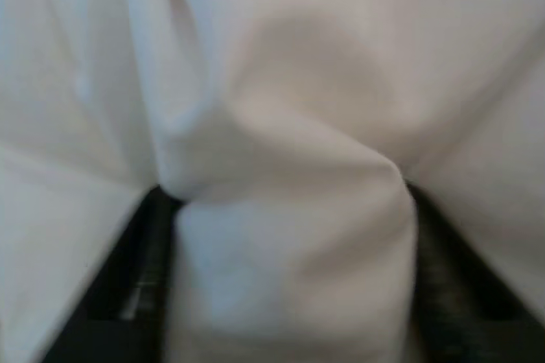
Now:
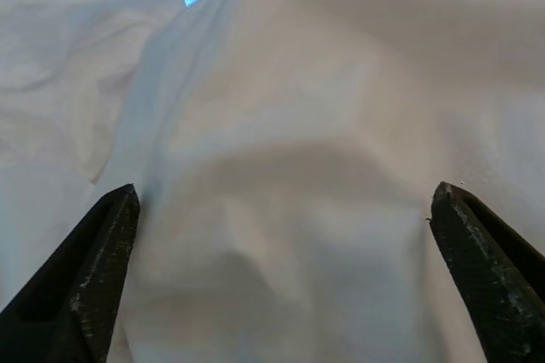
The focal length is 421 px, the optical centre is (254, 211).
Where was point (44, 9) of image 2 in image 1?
out of view
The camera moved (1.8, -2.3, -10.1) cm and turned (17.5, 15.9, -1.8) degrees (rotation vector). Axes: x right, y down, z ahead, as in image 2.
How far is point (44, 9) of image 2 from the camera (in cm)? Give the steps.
In image 1: out of view, so can't triangulate
Estimated depth ~ 35.5 cm
